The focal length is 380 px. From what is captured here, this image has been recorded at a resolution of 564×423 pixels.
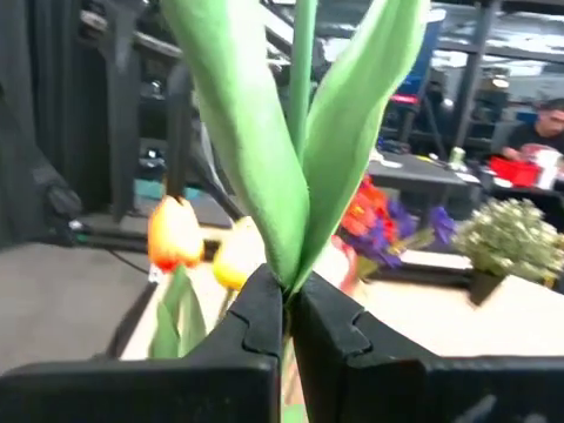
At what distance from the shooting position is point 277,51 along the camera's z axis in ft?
1.903

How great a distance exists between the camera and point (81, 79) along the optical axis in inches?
96.10

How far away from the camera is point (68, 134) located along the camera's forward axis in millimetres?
2474

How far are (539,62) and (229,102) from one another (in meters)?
4.309

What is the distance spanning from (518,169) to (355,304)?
2.716 metres

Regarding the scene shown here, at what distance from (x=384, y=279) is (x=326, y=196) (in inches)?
32.21

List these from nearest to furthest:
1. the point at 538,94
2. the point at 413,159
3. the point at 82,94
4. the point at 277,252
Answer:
1. the point at 277,252
2. the point at 413,159
3. the point at 82,94
4. the point at 538,94

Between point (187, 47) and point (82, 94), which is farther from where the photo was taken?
point (82, 94)

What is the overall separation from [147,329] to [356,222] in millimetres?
407

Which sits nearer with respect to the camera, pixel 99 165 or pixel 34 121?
pixel 34 121

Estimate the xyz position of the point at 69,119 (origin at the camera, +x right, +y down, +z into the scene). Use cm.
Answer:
(-142.9, -62.2, 244.6)

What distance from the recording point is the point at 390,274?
893 millimetres

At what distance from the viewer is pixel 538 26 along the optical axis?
11.270 feet

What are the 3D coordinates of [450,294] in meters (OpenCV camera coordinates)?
(0.363, 0.179, 0.847)

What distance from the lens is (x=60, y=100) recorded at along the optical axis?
2359mm

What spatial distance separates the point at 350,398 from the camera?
58 mm

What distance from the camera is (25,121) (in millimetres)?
2200
